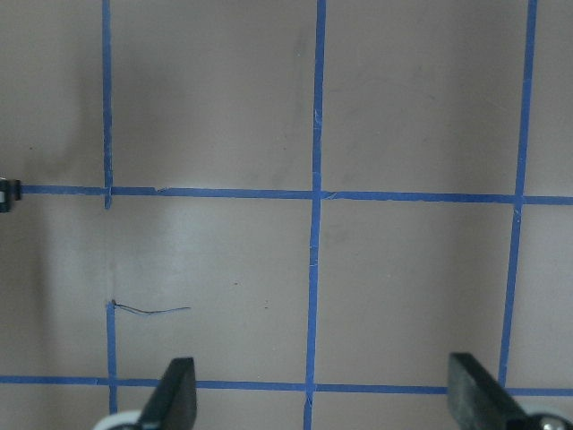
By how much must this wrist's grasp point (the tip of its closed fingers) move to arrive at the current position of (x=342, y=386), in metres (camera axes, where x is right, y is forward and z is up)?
(0.057, 0.362, -0.156)

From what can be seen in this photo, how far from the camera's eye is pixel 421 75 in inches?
18.67

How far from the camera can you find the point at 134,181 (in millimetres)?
493

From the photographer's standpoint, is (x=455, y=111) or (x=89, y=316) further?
(x=89, y=316)

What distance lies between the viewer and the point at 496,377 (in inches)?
20.39

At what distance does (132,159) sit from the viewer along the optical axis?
1.606 ft

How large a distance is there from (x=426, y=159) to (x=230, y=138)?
0.230 meters

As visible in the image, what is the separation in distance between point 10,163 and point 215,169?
0.801 feet

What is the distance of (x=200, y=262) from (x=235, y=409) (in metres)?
0.196

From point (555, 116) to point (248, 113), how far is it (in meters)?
0.355

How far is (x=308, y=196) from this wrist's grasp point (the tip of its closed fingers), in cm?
34.3

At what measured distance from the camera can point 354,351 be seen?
1.693ft

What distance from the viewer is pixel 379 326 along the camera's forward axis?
1.679ft

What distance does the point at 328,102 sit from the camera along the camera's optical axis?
0.479 metres

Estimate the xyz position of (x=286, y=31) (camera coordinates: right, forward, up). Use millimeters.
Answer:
(-1, 470, 208)

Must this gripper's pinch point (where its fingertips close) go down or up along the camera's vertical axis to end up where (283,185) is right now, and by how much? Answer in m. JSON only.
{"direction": "up", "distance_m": 0.094}

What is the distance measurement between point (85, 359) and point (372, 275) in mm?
371

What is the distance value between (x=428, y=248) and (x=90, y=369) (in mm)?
444

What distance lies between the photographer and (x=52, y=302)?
0.510m

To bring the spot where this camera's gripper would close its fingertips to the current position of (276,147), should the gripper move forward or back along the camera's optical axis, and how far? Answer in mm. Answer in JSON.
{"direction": "forward", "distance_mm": 326}

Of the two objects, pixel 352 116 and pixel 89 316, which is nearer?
pixel 352 116

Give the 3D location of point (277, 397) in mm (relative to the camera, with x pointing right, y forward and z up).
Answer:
(-12, 525, -229)

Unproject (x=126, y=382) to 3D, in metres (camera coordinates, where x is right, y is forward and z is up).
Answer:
(-0.202, 0.522, -0.209)

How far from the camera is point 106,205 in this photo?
1.629 feet
